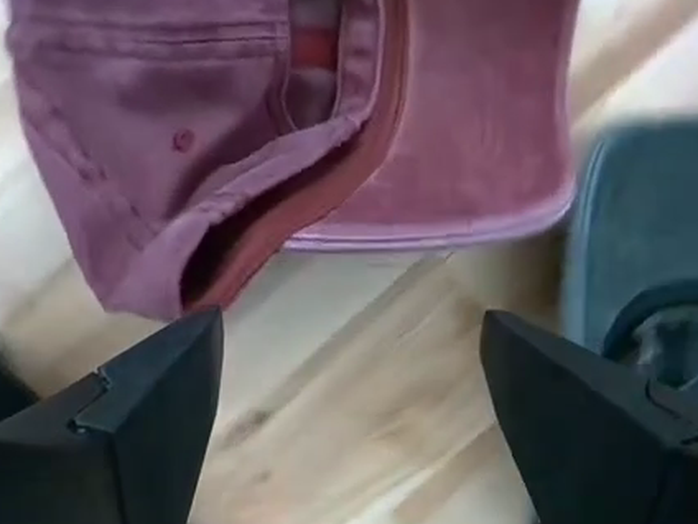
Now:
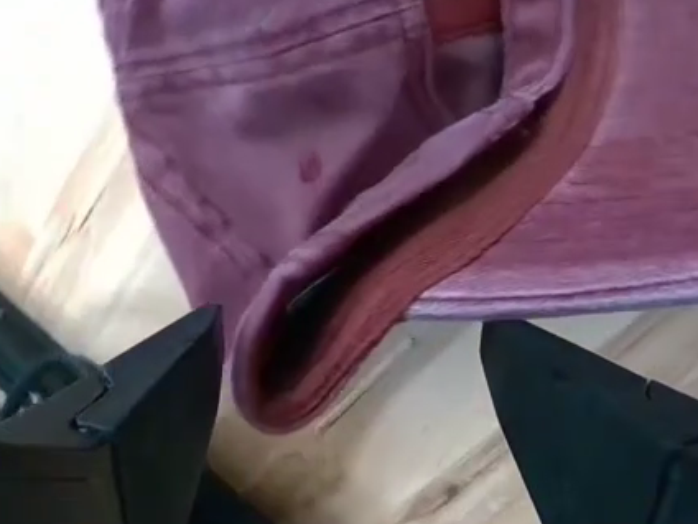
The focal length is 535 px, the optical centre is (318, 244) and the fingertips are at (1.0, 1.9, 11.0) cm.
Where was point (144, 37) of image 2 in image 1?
out of view
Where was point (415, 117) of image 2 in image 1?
[268, 117]
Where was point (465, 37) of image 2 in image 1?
[312, 68]
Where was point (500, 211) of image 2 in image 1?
[336, 190]
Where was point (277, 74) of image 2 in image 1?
[171, 60]
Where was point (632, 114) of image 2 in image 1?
[409, 143]
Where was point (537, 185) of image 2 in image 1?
[357, 177]
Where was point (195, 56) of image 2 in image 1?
[94, 27]
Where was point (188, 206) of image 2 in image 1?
[71, 154]
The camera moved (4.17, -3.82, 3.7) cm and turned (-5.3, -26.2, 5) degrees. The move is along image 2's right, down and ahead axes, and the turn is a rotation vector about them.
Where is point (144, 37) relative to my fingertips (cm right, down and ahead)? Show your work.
Same point in image 1: out of view, so can't triangulate
Depth ~ 16.2 cm
Right of the camera = (x - centre x) * depth / focal length = (144 - 318) * 16.2 / 535 = -5.3 cm
Down from the camera = (y - centre y) * depth / focal length = (37 - 244) * 16.2 / 535 = -6.3 cm
Offset = (right, down, depth) - fingertips = (-5.3, -6.3, 16.2) - (1.0, 1.9, 11.0) = (-6.3, -8.2, 5.2) cm
Between the fingers? no
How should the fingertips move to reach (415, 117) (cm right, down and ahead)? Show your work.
Same point in image 1: (268, 117)
Lens distortion: small
Corrected for the turn = (268, 117) rotated by (5.3, 26.2, -5) degrees = (509, 47)
Parallax in x = 509 - 415 = 94 px
Pixels from centre = 509 - 318 = 191 px
Depth = (focal length * move right - pixels from centre * move ahead) / parallax = (535 * 4.17 - 191 * 3.7) / 94 = (2230.95 - 706.7) / 94 = 1524.25 / 94 = 16.2 cm
Right of the camera = (x - centre x) * depth / focal length = (415 - 318) * 16.2 / 535 = 2.9 cm
Down from the camera = (y - centre y) * depth / focal length = (117 - 244) * 16.2 / 535 = -3.8 cm
Offset = (right, down, depth) - fingertips = (2.9, -3.8, 16.2) - (1.0, 1.9, 11.0) = (1.9, -5.7, 5.2) cm
Between the fingers? no
